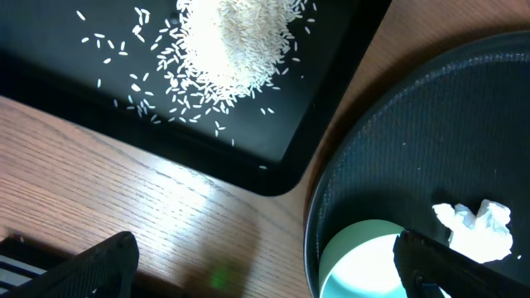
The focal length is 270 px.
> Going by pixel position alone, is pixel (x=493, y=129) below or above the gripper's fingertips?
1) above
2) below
1
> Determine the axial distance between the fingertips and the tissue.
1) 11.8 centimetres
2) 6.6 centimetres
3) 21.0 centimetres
1
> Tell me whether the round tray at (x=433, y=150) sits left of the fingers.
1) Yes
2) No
2
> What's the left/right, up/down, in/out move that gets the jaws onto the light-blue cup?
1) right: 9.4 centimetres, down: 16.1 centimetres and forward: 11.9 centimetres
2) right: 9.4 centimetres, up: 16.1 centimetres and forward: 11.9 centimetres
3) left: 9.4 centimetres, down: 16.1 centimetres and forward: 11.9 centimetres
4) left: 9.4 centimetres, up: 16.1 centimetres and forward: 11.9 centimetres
1
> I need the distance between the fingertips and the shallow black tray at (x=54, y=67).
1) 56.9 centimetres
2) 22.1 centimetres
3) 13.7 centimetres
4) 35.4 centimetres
2
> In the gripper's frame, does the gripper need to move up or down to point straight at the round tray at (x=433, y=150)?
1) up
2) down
2
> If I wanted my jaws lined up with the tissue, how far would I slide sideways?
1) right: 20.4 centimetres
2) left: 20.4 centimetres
1
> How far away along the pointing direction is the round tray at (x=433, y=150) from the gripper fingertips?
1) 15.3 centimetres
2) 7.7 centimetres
1
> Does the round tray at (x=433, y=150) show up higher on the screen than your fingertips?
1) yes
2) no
1
